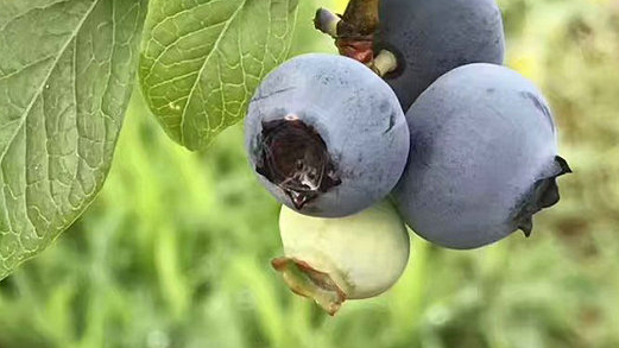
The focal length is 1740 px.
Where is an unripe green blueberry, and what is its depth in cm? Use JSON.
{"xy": [342, 254], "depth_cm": 15.8}
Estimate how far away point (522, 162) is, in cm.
16.1
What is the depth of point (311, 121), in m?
0.151
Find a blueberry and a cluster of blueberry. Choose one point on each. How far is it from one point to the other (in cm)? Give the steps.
Blueberry: at (479, 157), depth ≈ 15.8 cm
Cluster of blueberry: at (402, 139), depth ≈ 15.5 cm
Offset across the image ≈ 0.7 cm
Depth offset = 15.8 − 15.5 = 0.3 cm
Straight-line distance = √(offset across the image² + depth offset²) = √(0.7² + 0.3²) = 0.8 cm
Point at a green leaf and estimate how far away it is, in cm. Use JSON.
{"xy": [223, 31], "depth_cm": 16.8}
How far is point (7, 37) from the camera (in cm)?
16.4
